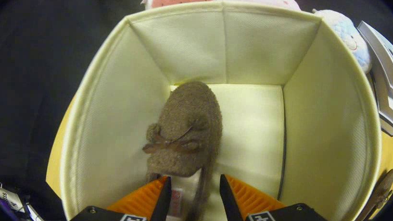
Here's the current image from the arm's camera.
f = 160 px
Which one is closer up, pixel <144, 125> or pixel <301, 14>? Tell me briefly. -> Should be pixel <301, 14>.
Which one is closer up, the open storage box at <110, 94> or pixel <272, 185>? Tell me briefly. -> Should be the open storage box at <110, 94>.
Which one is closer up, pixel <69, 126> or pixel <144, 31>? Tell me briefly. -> Should be pixel <69, 126>.
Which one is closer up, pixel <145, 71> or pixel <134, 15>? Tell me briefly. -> Should be pixel <134, 15>.
